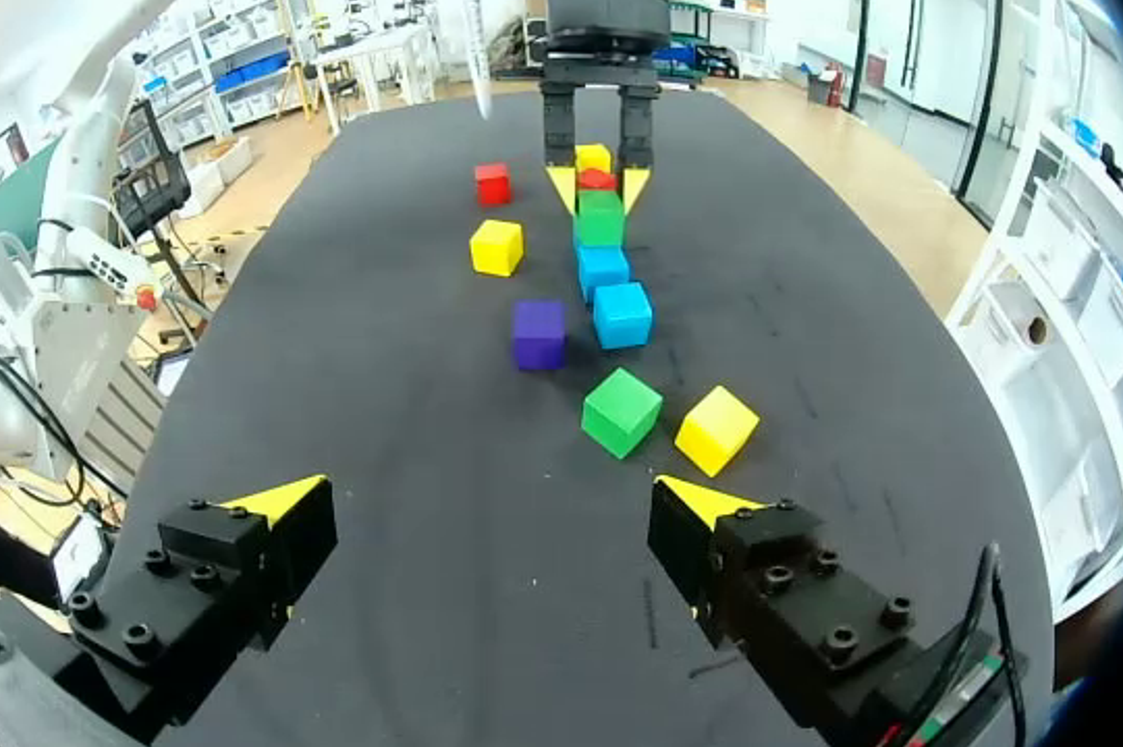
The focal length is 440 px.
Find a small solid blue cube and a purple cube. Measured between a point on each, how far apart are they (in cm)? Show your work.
Small solid blue cube: at (621, 312), depth ≈ 25.9 cm
Purple cube: at (538, 318), depth ≈ 26.1 cm
Difference across the image ≈ 5.1 cm
Depth difference = 26.1 − 25.9 = 0.2 cm
Distance = √(difference across the image² + depth difference²) = √(5.1² + 0.2²) = 5.1 cm
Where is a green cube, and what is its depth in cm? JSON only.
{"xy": [621, 411], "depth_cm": 21.0}
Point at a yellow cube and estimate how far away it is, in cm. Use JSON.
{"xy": [717, 426], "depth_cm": 19.6}
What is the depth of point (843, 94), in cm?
306.5
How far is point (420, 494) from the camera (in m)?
0.219
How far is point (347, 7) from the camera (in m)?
1.757
